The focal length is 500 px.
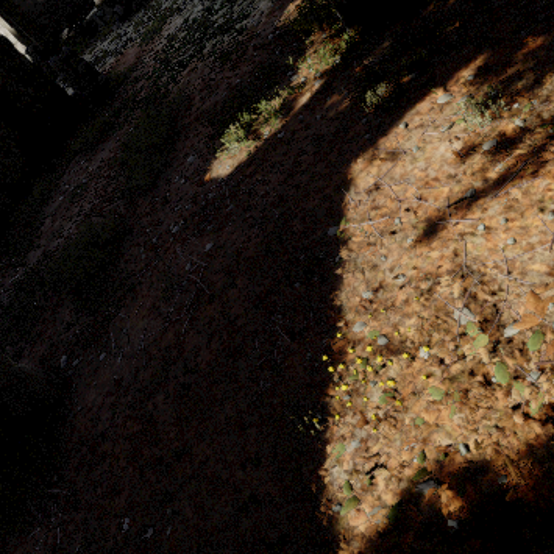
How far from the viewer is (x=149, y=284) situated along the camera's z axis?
5.08 meters

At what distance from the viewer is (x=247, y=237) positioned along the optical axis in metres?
4.46

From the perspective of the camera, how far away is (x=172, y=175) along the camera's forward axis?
6351 mm

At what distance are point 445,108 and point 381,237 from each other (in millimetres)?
1254

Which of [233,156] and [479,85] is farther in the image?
[233,156]

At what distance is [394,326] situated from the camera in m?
3.00

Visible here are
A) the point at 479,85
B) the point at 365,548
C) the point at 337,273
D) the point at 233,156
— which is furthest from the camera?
the point at 233,156

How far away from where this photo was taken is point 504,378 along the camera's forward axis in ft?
7.94

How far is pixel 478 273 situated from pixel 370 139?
69.5 inches

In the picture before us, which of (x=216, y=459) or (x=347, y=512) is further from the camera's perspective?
(x=216, y=459)

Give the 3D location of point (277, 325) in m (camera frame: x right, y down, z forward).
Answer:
(-0.01, 0.35, 3.61)

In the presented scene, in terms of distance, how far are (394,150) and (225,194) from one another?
1.93 meters

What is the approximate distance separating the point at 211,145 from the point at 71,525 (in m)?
4.31

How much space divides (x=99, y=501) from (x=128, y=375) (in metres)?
1.07

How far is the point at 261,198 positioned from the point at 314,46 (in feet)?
8.06

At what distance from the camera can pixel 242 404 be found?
3362 millimetres

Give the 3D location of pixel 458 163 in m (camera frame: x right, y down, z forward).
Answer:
(1.23, -0.78, 3.47)

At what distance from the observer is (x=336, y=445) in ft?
8.99

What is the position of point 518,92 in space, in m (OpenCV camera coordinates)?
(1.64, -1.25, 3.47)

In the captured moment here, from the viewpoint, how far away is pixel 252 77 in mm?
6632

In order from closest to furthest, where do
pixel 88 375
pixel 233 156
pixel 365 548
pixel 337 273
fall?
pixel 365 548 → pixel 337 273 → pixel 88 375 → pixel 233 156

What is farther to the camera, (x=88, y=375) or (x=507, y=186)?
(x=88, y=375)

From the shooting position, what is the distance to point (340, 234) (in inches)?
148
